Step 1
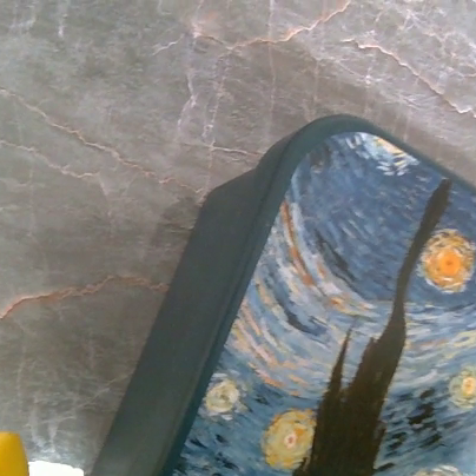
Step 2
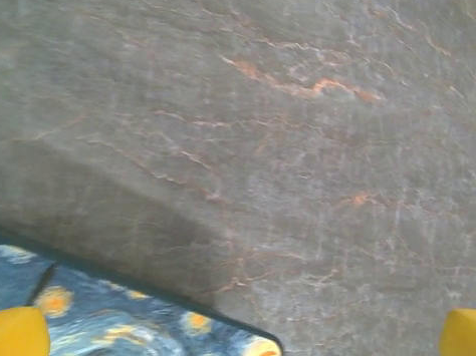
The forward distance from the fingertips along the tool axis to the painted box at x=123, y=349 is 56 mm.
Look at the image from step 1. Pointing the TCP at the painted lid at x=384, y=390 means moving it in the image up.
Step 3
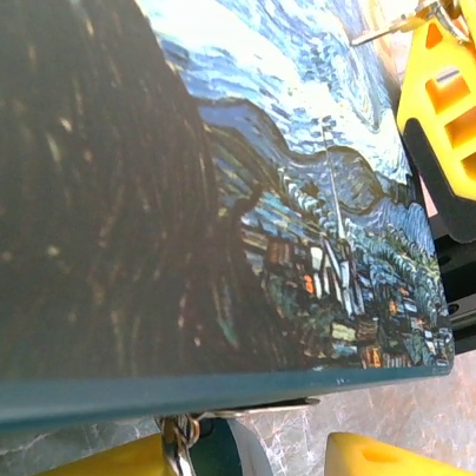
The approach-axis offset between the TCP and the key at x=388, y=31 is 75 mm.
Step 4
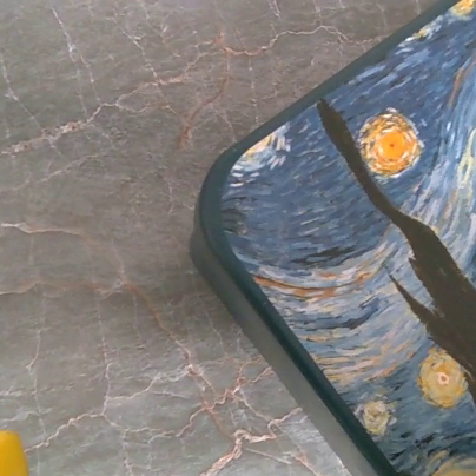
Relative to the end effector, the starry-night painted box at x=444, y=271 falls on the right.
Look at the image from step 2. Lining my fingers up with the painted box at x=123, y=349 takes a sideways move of 54 mm left.
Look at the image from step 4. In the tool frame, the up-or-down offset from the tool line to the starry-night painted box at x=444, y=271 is 34 mm up.
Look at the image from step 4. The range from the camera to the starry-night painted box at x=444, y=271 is 93 mm.
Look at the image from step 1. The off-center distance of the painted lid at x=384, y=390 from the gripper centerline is 25 mm right.
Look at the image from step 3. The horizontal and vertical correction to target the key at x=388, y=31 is 35 mm right and 79 mm up.
